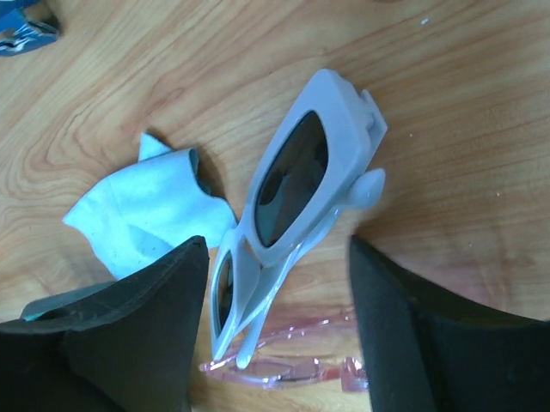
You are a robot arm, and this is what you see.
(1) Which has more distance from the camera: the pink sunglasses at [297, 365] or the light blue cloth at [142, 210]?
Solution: pink sunglasses
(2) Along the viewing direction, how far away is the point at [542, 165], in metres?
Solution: 0.104
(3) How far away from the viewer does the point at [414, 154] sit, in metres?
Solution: 0.120
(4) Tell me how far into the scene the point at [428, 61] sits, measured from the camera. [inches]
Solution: 4.1
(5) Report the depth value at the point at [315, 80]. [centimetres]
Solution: 11.6
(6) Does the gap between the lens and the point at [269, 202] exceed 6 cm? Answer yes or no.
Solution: yes
